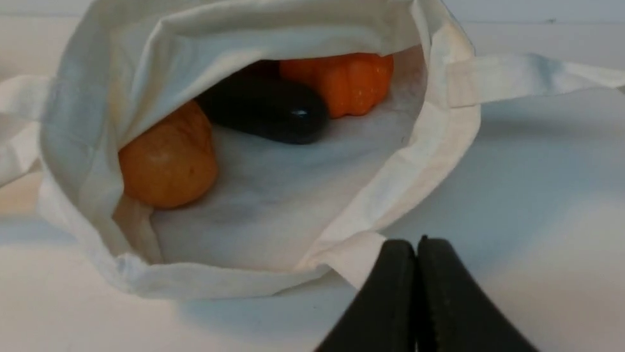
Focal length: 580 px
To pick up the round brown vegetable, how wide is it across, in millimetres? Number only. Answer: 57
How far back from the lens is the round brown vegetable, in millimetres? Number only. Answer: 319
